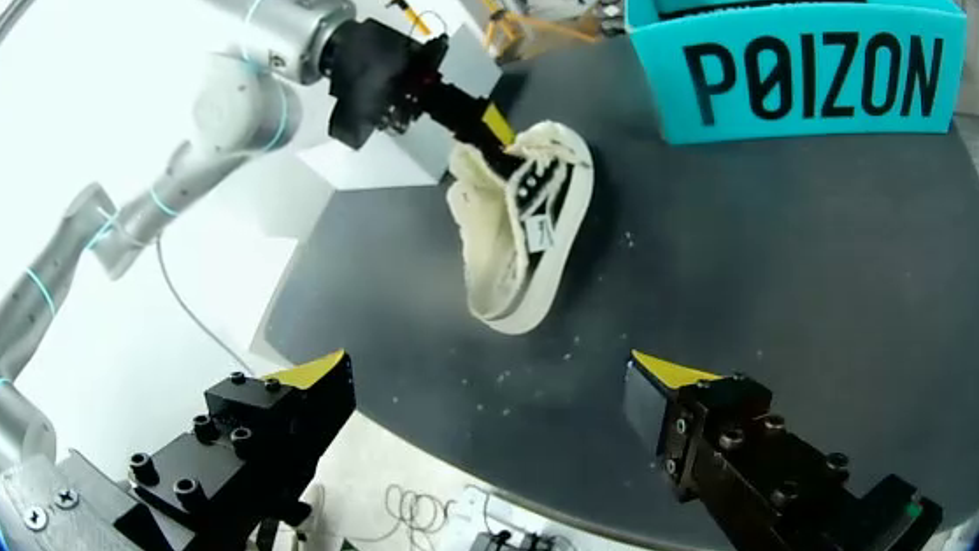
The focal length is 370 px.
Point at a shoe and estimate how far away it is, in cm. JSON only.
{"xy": [516, 227], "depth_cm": 34.0}
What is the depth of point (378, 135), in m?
0.54
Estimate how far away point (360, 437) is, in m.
1.37
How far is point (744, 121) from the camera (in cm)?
30.9
